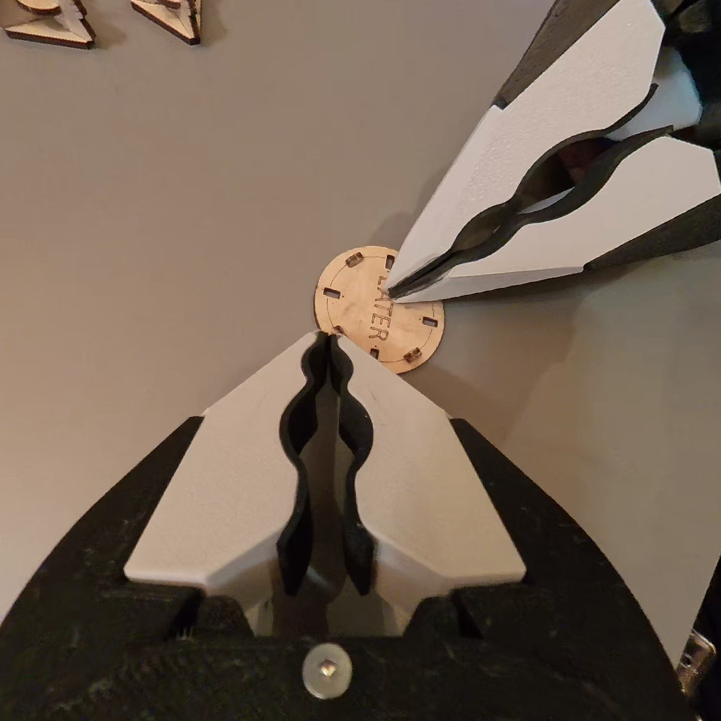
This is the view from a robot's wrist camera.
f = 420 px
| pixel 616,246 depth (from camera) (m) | 0.14 |
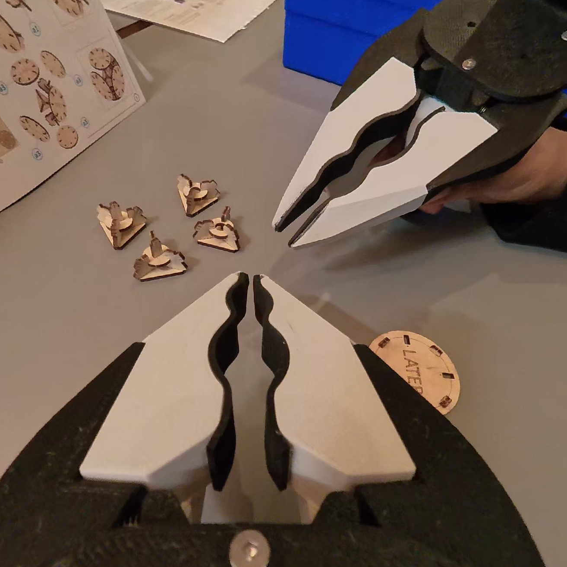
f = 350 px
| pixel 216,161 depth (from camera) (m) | 0.30 |
